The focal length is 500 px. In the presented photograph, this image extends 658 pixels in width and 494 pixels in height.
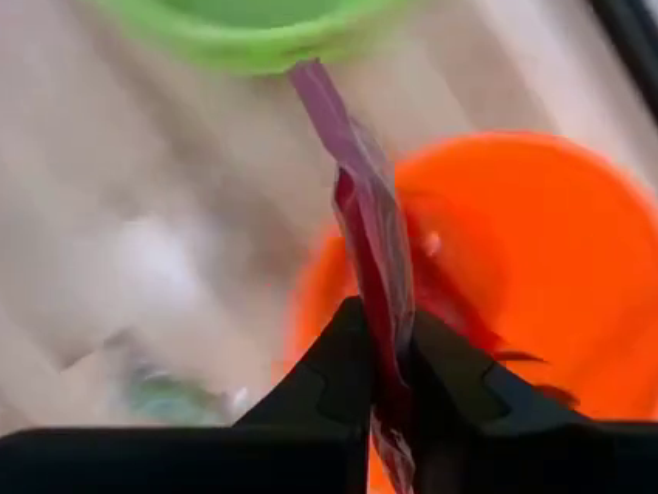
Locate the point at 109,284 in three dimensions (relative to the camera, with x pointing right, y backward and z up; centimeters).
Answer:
(-12.0, -27.8, -2.0)

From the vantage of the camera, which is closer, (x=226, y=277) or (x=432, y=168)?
(x=432, y=168)

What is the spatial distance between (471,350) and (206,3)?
0.827 feet

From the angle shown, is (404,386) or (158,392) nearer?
(404,386)

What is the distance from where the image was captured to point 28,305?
27.5cm

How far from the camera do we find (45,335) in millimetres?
278

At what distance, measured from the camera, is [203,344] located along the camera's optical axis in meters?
0.286

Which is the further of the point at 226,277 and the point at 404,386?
the point at 226,277

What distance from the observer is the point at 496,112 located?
286 millimetres

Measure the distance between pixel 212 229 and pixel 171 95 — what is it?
0.075 metres

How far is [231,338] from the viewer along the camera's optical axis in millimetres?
287

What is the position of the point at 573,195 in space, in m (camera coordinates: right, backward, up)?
(0.099, -0.200, 0.021)

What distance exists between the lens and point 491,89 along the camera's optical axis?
0.285 meters

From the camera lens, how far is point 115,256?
277mm

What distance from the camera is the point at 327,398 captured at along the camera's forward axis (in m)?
0.064

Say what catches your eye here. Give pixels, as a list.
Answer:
- red packet (369,259)

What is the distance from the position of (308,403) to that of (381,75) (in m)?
0.247

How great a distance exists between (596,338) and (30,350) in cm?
28.9
